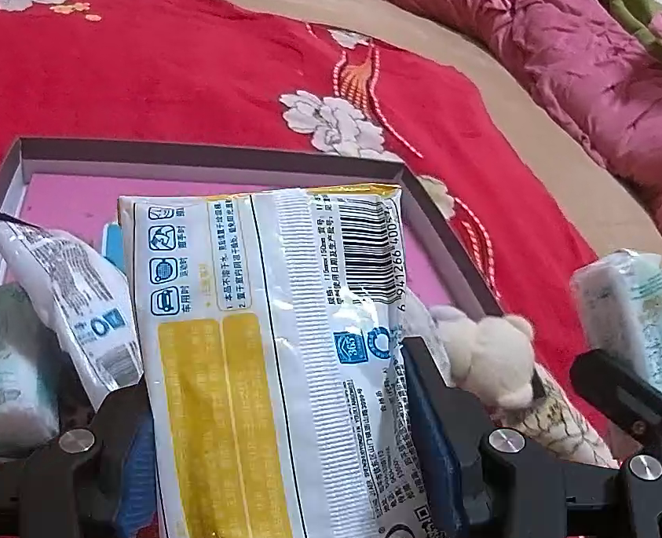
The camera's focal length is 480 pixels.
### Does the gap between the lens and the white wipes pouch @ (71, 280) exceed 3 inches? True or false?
true

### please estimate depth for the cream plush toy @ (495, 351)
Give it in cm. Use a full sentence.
The distance from the camera to the cream plush toy @ (495, 351) is 24.7 centimeters.

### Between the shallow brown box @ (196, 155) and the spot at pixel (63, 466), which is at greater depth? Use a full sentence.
Looking at the shallow brown box @ (196, 155) and the spot at pixel (63, 466), the one further back is the shallow brown box @ (196, 155).

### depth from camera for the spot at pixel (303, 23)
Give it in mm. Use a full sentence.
The z-distance from the camera to the spot at pixel (303, 23) is 567 millimeters.

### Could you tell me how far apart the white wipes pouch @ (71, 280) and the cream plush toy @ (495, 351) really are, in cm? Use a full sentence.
The distance separating the white wipes pouch @ (71, 280) and the cream plush toy @ (495, 351) is roughly 20.6 centimeters.

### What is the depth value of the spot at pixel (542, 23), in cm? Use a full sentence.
From where the picture was taken, the spot at pixel (542, 23) is about 81.1 centimeters away.

